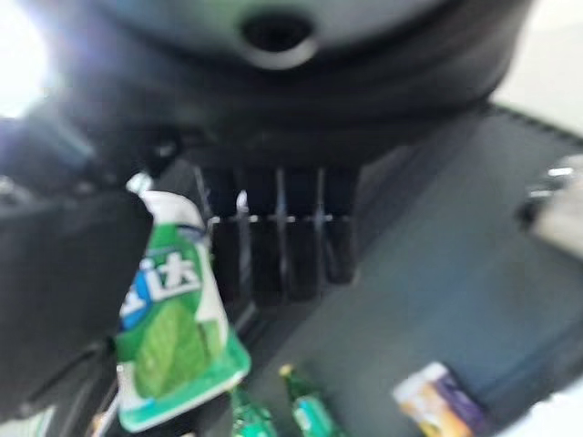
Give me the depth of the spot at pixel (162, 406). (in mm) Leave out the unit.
85
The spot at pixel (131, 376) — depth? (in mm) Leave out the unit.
85
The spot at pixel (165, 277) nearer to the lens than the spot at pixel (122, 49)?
No.
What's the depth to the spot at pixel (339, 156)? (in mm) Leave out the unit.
70
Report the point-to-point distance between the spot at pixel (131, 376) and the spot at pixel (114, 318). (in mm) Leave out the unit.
30
